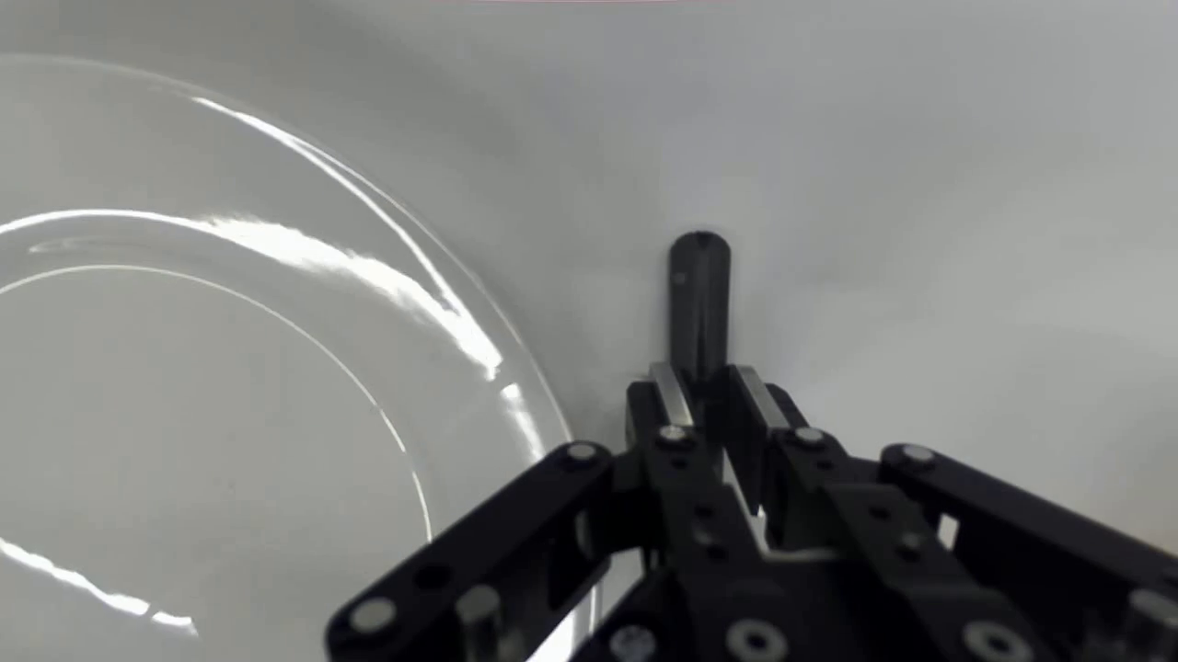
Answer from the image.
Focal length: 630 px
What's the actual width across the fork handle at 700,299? 1.6 cm
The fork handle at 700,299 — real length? 4.0 cm
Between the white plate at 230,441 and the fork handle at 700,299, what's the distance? 13.8 cm
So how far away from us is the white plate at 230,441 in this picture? 18.1 cm
